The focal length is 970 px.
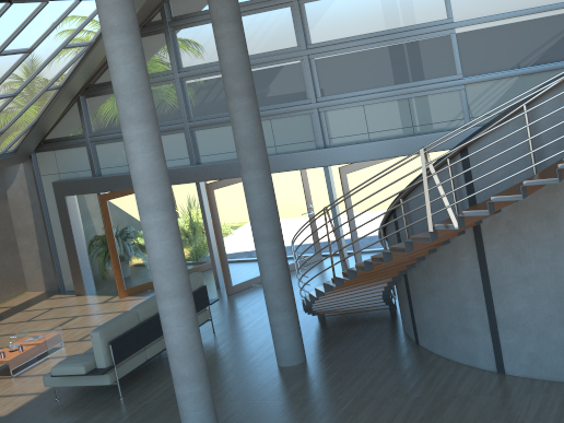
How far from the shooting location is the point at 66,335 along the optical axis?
53.6ft

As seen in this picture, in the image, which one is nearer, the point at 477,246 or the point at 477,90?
the point at 477,246

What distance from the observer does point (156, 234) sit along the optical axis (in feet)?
33.0

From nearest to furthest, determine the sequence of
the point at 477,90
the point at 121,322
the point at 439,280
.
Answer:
the point at 439,280, the point at 121,322, the point at 477,90

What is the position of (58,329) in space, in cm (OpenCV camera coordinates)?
(-348, 183, 1543)

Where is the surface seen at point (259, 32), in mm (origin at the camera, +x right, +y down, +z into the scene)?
(-374, -2981, 16001)

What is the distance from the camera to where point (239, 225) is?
1700 cm

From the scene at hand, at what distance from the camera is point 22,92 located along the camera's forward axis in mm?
16256

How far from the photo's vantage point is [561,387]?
33.0 ft

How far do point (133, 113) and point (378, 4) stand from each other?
643 centimetres

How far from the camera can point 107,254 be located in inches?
778

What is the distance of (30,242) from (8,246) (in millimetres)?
442

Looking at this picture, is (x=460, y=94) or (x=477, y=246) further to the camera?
(x=460, y=94)

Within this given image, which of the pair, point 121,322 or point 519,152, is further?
point 121,322

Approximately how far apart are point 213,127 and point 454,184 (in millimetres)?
7141

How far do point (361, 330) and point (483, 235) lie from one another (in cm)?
340

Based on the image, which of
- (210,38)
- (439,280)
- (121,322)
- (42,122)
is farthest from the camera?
(42,122)

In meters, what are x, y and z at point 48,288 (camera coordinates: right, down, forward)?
(-4.77, 1.55, 20.21)

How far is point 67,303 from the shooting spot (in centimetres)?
1877

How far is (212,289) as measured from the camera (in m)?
17.6

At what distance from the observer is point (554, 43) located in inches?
563

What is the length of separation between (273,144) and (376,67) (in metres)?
2.28

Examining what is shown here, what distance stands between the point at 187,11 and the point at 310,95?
271 cm
